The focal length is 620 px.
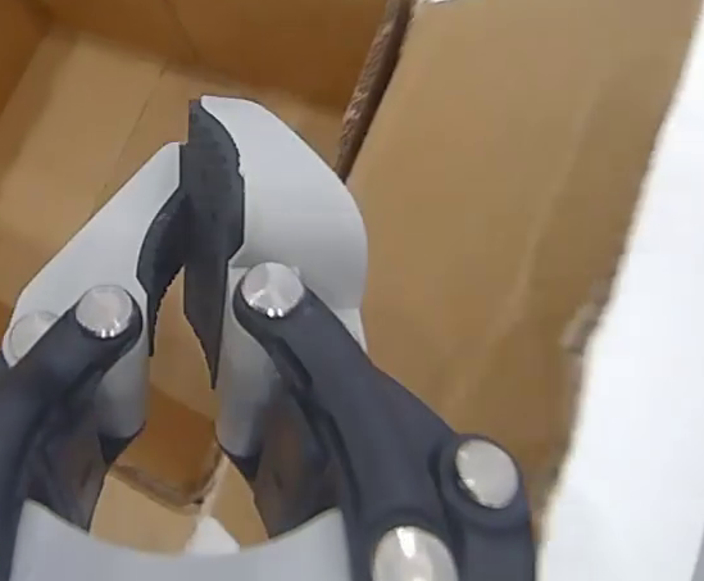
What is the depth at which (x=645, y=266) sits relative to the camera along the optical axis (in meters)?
0.41

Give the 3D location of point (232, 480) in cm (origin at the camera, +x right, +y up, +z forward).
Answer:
(-4.7, -7.1, 24.4)

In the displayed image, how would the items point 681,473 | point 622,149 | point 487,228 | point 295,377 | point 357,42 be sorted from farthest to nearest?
point 681,473
point 357,42
point 487,228
point 622,149
point 295,377

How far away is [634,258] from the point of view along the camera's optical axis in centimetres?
40.9

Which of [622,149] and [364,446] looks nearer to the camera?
[364,446]

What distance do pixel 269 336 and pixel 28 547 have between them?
0.127ft

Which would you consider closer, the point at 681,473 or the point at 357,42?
the point at 357,42

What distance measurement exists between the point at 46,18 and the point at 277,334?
1.543 feet

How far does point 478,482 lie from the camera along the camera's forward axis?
0.262 ft

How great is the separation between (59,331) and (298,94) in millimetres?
375

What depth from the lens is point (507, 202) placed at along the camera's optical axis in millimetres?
188

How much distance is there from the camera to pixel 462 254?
0.20m

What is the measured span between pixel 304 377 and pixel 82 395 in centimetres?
3.0

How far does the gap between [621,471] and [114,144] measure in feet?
1.24

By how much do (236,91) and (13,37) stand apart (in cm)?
18.3

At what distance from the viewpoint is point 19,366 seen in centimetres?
7.6

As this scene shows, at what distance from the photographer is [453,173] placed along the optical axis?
209 mm

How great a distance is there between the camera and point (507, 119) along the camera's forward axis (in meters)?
0.20

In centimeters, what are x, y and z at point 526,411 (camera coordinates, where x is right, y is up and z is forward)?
(3.7, -2.6, 15.9)

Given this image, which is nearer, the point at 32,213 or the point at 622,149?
the point at 622,149

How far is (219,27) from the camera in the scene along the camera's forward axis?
364 millimetres

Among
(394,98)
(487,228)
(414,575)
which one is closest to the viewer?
(414,575)

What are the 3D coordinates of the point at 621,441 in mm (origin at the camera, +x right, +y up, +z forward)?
(142, -80, 398)
